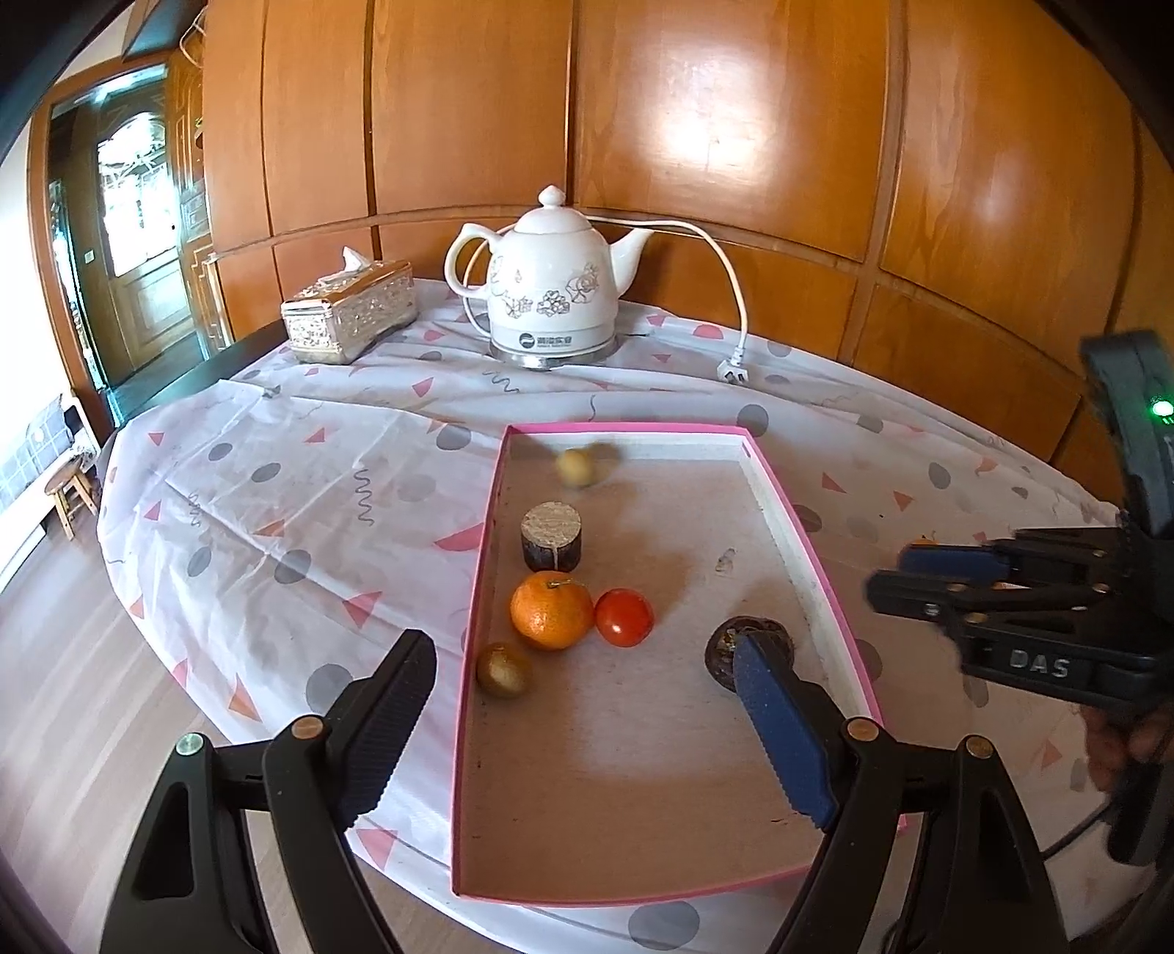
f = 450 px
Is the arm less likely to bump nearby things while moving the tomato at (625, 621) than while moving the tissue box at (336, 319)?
yes
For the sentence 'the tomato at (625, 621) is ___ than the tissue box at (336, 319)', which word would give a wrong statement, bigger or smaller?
bigger
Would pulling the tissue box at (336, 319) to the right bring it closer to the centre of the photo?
yes
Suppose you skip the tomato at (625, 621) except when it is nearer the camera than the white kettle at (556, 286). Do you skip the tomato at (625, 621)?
no
